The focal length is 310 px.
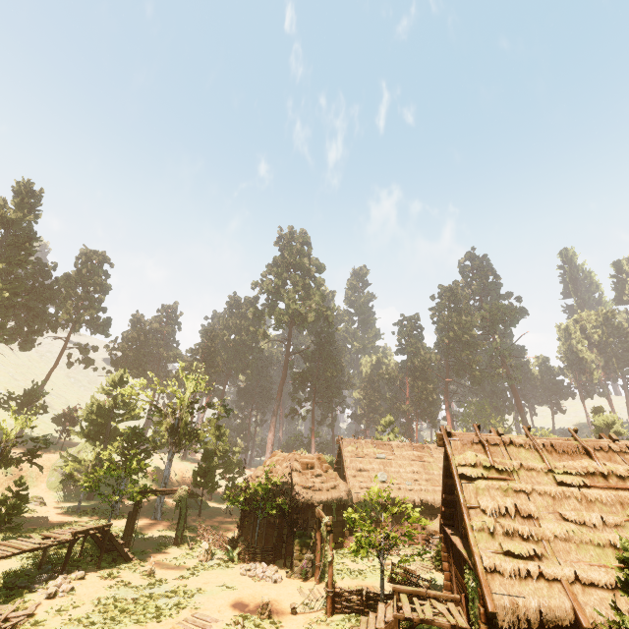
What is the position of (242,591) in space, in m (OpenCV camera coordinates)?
(-3.66, 14.03, 15.95)

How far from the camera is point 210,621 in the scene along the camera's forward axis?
12.9m

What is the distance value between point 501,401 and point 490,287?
91.3 feet

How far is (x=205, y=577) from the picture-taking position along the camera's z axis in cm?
1727

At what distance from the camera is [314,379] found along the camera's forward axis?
222 ft

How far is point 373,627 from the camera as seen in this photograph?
10.4m

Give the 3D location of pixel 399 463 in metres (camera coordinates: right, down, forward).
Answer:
(8.03, 14.07, 29.72)

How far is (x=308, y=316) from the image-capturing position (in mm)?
61750

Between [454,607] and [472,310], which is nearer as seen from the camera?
[454,607]

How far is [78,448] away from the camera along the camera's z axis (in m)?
38.9

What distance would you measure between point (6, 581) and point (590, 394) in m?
105

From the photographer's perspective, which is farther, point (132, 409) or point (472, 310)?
point (472, 310)

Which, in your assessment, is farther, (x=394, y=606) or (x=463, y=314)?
(x=463, y=314)

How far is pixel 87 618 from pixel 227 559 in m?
9.23

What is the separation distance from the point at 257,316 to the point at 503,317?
51421mm

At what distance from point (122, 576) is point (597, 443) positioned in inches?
915

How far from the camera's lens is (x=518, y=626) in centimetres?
837

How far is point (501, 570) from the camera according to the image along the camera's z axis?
8.90m

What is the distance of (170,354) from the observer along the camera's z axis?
63.7 meters

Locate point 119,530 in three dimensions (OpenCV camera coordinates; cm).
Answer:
(-1485, 1642, 2394)

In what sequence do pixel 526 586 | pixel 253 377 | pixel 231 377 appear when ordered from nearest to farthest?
1. pixel 526 586
2. pixel 253 377
3. pixel 231 377

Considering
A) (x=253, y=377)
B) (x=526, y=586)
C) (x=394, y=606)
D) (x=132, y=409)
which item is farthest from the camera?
(x=253, y=377)

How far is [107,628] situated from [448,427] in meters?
15.5
